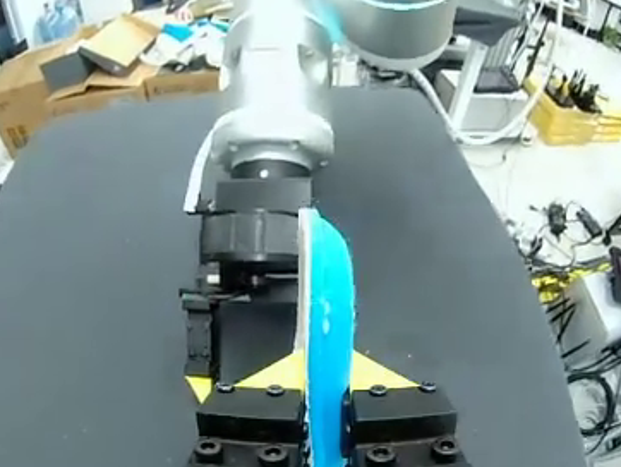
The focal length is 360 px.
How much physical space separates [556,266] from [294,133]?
4.594 feet

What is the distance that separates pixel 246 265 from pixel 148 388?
15.9cm

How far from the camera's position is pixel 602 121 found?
1701mm

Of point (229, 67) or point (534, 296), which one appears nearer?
point (229, 67)

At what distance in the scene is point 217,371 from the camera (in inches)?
10.28

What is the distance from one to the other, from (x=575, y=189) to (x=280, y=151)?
1939mm

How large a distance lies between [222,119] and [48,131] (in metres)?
0.46

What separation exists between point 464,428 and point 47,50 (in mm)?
1901

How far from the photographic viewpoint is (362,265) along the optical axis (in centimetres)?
34.1

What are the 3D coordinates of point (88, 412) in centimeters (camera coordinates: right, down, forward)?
(-19.1, 15.4, 24.0)

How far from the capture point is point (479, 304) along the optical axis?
31.4 cm

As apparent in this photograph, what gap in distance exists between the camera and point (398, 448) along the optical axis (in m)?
0.07

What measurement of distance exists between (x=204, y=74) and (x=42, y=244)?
87.5cm

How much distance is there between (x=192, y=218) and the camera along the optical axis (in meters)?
0.37

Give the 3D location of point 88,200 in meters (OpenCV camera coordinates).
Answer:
(-0.277, -0.039, 0.389)

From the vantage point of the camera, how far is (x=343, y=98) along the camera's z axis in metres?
0.52

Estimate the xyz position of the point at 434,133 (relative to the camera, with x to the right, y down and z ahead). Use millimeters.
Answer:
(174, -141, 475)

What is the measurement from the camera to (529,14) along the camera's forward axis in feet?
4.21

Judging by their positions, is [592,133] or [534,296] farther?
[592,133]

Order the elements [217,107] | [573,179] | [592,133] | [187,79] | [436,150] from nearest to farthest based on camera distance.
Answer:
[436,150], [217,107], [187,79], [573,179], [592,133]

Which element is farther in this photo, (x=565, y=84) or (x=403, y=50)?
(x=565, y=84)

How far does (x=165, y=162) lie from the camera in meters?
0.43

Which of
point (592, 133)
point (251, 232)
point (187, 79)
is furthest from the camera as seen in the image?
point (592, 133)
